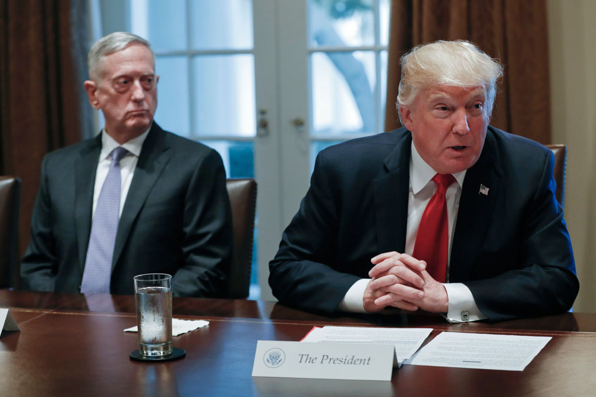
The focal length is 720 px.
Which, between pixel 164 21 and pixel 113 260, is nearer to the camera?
pixel 113 260

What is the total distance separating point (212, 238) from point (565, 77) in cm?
179

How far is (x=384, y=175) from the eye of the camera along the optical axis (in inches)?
74.8

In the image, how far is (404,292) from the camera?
154 cm

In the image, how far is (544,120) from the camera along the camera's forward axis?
3042mm

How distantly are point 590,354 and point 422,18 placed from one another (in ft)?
7.07

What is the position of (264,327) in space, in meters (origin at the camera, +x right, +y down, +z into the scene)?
(-0.07, 0.27, 1.51)

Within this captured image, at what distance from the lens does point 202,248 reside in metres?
2.22

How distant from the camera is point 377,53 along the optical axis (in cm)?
351

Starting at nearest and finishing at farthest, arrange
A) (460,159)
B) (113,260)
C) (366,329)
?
(366,329) → (460,159) → (113,260)

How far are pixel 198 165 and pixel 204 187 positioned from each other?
75 mm

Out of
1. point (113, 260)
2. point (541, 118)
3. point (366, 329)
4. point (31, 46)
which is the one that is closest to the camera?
point (366, 329)

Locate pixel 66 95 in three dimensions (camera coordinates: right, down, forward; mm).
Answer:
(-1160, -516, 3599)

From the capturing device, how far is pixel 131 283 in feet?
7.40

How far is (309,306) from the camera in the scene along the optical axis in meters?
1.64

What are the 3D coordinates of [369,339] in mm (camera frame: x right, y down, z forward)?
(137, 272, 1384)

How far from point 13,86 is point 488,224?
2.73 meters

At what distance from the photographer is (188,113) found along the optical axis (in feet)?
12.6

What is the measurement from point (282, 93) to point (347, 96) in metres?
0.33

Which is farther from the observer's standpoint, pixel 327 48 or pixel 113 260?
pixel 327 48

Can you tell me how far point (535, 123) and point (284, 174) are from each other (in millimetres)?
1272

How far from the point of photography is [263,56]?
3.66m

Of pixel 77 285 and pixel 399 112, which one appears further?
pixel 77 285
